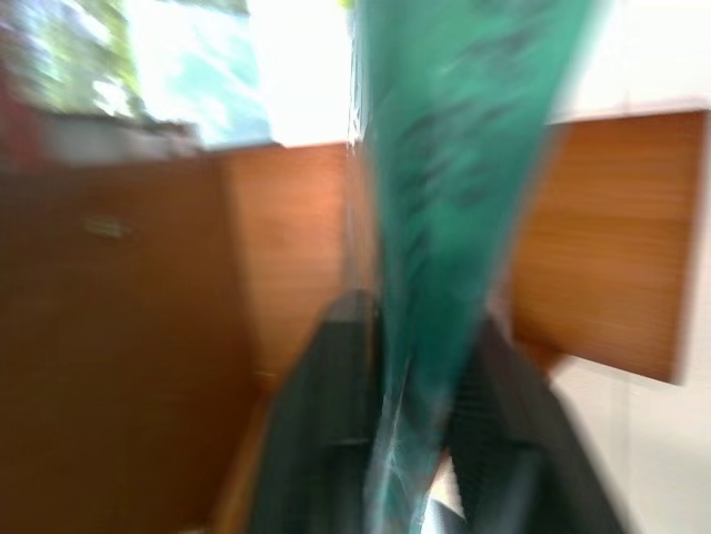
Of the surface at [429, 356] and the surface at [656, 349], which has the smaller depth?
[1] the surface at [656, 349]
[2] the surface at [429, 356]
[2] the surface at [429, 356]
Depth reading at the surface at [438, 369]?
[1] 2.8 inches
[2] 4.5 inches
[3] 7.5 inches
[1] 2.8 inches
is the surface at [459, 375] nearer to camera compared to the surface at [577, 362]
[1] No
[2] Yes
[2] Yes
